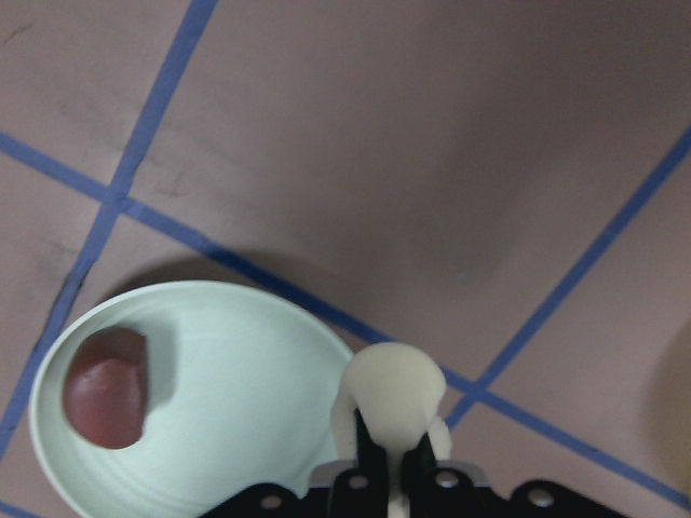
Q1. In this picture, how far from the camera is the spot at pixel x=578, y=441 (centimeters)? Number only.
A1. 33.0

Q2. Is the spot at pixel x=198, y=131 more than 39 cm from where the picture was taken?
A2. no

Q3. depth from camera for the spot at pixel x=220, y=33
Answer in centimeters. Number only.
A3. 23.4

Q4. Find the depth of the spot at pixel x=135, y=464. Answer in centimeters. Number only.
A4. 32.0

